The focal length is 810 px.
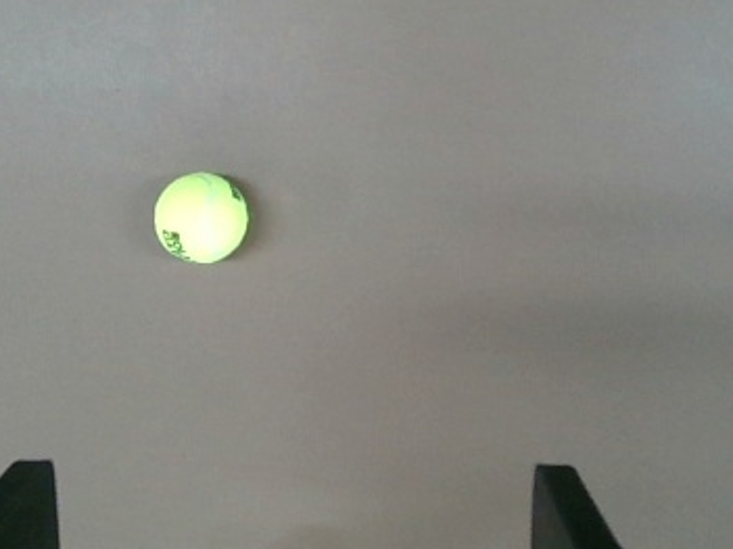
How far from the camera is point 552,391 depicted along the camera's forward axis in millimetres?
666

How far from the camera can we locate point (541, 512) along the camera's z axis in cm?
16.1

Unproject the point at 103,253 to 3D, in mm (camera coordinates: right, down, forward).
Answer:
(-210, -17, 640)

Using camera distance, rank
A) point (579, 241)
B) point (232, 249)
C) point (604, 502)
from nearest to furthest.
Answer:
1. point (232, 249)
2. point (579, 241)
3. point (604, 502)

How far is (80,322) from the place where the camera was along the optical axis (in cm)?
65.2

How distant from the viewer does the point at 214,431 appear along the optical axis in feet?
2.205

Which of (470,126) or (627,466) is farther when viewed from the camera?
(627,466)

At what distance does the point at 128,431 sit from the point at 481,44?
1.378 ft

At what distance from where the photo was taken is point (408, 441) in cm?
67.4

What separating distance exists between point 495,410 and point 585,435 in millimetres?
76

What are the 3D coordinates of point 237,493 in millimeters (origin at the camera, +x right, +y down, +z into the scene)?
(-108, 180, 684)

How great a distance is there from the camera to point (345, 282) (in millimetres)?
646

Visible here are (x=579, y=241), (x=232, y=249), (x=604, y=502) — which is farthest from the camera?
(x=604, y=502)

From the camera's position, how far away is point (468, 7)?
0.602 m

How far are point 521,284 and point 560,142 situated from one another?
0.379 feet

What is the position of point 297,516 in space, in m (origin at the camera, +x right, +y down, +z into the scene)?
(-0.058, 0.200, 0.688)

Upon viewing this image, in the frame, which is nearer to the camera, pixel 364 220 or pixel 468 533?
pixel 364 220

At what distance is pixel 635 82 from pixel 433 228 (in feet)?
0.628

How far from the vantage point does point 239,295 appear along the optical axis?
2.126 ft

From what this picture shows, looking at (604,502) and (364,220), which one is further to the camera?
(604,502)

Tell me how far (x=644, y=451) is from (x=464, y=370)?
162mm

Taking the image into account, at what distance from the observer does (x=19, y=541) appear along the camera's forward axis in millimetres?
138

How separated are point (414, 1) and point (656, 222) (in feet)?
0.839
